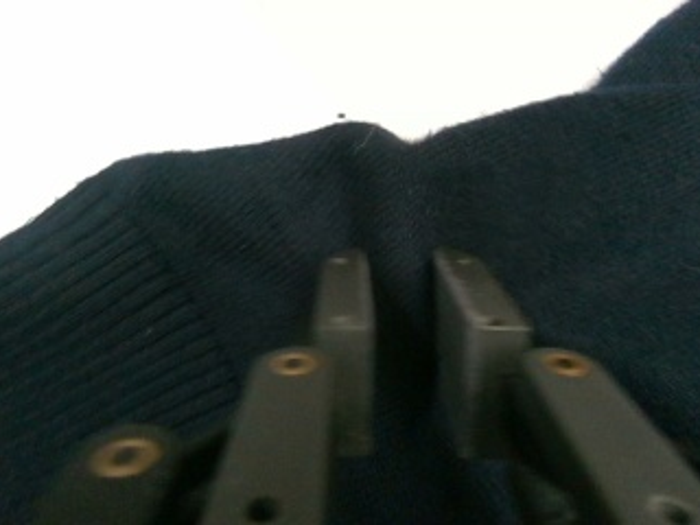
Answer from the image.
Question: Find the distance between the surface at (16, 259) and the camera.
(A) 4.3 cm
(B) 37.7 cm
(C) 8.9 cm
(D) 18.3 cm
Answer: (C)

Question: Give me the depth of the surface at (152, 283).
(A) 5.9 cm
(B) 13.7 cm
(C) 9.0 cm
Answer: (C)

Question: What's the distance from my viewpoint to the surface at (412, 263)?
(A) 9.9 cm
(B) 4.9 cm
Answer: (A)

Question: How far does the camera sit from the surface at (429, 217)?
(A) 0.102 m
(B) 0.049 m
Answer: (A)

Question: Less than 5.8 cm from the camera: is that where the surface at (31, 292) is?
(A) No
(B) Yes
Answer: (A)

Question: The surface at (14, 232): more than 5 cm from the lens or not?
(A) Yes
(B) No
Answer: (A)

